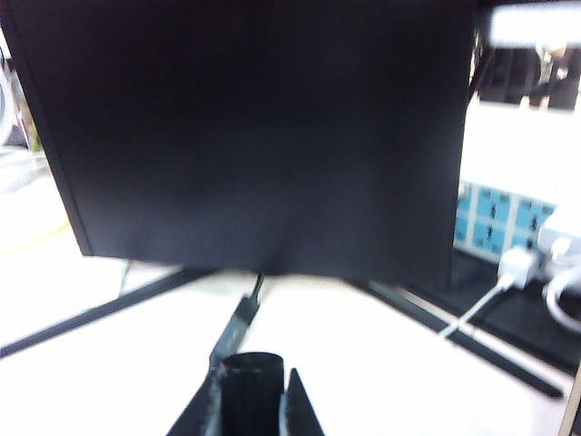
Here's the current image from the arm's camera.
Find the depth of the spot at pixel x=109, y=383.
roughly 333 mm
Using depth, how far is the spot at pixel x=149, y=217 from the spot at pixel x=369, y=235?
roughly 203 mm
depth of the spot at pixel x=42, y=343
roughly 382 mm
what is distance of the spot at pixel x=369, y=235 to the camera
roughly 335 mm
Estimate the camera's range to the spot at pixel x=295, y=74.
roughly 286 mm
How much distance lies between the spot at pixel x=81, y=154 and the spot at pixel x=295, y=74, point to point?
roughly 212 mm
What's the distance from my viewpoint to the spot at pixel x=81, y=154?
roughly 369 mm
